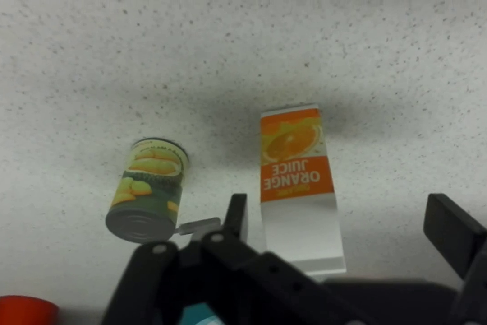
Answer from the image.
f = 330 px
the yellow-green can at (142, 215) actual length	7 centimeters
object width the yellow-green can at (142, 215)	4 centimeters
